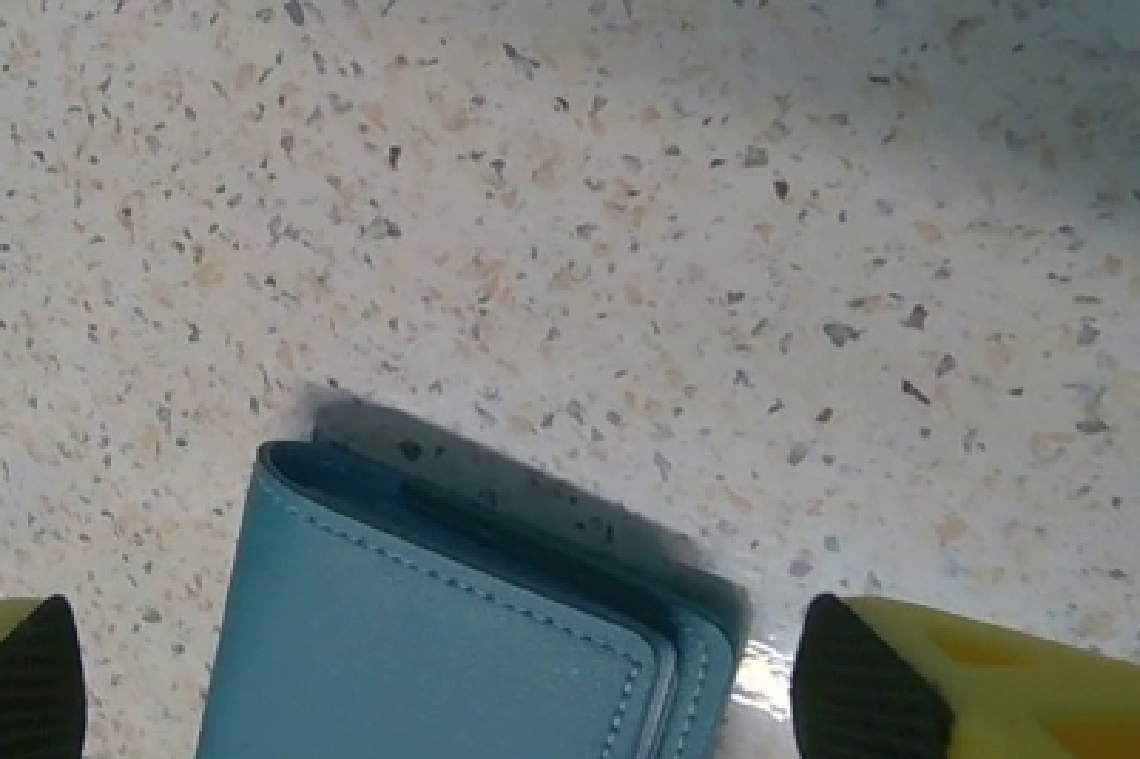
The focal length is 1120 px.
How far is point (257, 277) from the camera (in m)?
0.193
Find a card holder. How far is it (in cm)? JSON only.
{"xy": [464, 709], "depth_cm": 16.8}
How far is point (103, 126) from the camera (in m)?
0.204
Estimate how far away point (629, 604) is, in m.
0.163
